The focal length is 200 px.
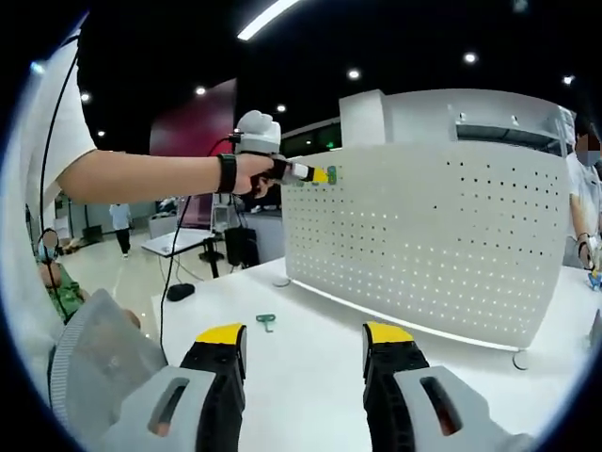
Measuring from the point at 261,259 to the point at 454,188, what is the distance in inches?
107.11

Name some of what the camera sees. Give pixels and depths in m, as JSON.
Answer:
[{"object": "white table", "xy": [310, 358], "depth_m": 0.300}, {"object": "spare hook", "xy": [266, 323], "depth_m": 0.402}]

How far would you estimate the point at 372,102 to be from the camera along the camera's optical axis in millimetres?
2257

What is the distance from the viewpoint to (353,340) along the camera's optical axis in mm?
339

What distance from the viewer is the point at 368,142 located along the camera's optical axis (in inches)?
96.90

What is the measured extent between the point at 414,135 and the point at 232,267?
126.64 inches

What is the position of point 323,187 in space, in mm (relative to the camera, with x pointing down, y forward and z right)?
(-107, 465, 46)

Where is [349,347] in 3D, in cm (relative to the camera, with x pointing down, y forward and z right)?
(21.4, 32.0, 8.5)

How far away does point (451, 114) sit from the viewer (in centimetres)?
134.3

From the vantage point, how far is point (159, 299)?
459mm

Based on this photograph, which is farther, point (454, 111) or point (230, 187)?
point (454, 111)

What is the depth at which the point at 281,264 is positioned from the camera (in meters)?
0.776

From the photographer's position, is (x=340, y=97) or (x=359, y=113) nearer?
(x=359, y=113)

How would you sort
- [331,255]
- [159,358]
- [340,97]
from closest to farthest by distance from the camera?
1. [159,358]
2. [331,255]
3. [340,97]

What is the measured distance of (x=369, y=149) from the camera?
36.1 centimetres

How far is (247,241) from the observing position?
8.874ft

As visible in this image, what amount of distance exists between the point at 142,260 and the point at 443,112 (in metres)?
5.561

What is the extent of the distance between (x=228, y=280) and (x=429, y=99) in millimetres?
3112
